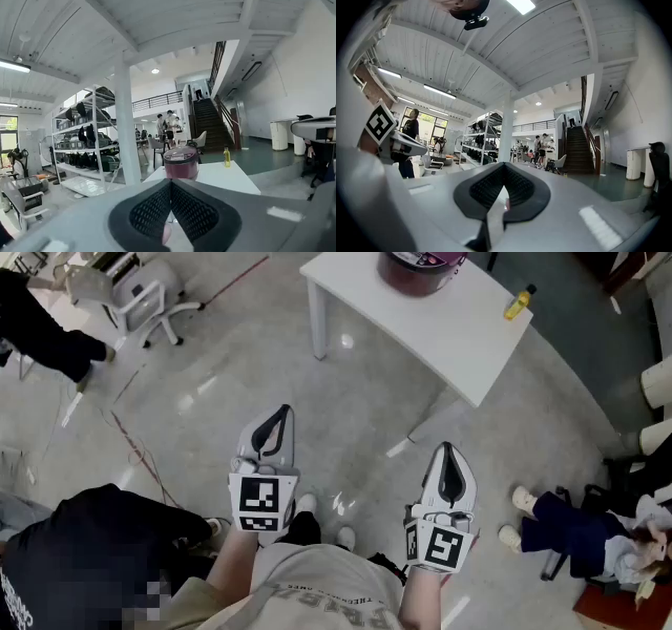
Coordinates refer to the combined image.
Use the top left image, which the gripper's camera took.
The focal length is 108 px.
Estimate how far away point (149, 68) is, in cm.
741.0
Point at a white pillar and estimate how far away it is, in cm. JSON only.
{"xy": [125, 124], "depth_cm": 180.4}
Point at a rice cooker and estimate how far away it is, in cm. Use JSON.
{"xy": [181, 162], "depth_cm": 66.4}
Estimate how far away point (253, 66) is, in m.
2.207
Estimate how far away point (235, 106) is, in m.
5.675
